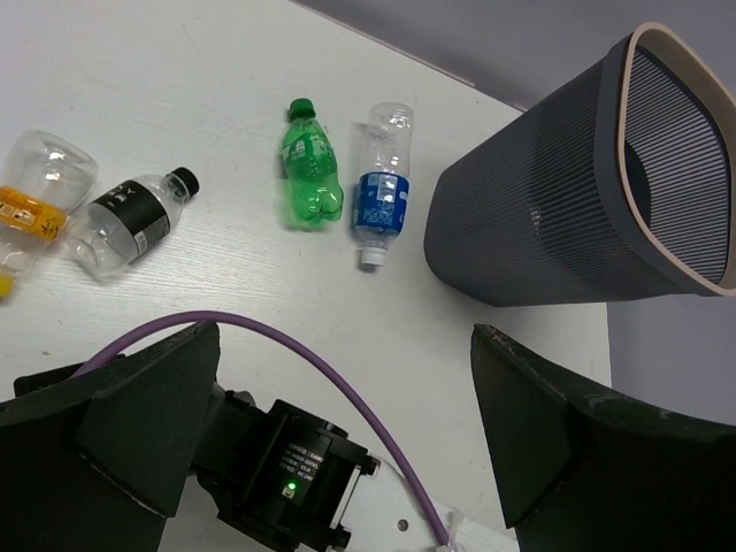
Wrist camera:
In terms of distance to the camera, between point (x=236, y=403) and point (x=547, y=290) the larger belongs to point (x=547, y=290).
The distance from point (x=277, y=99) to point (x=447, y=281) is 13.2 inches.
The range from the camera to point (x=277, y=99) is 22.5 inches.
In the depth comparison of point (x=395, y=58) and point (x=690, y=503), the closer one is point (x=690, y=503).
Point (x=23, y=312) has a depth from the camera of 16.1 inches.
